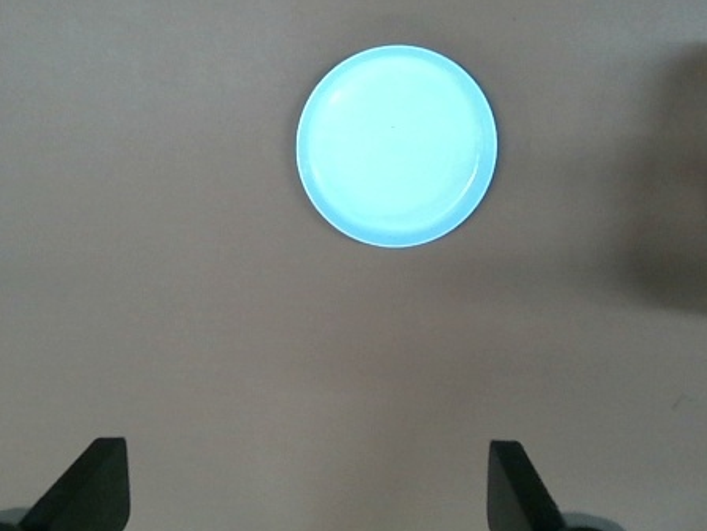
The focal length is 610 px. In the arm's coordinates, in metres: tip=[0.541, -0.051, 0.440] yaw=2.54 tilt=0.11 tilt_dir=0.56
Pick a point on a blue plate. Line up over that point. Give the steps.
Blue plate: pixel (395, 141)
Spot straight below the gripper: (355, 221)
Error right in the picture ≈ 0.039 m
Error up in the picture ≈ 0.076 m
Picture right, in the arm's axes = (cos(yaw), sin(yaw)) = (cos(2.54), sin(2.54)) = (-0.824, 0.566)
Picture up, in the arm's axes = (-sin(yaw), cos(yaw)) = (-0.566, -0.824)
Move = error right × picture right + error up × picture up = 0.039 × (-0.824, 0.566) + 0.076 × (-0.566, -0.824) = (-0.075, -0.041) m
Goal = tip + move = (0.541, -0.051) + (-0.075, -0.041) = (0.466, -0.092) m
Length of the move = √((-0.075)² + (-0.041)²) = 0.085 m
Lined up already (within 0.02 m)? 0.085 ≥ 0.02, so no
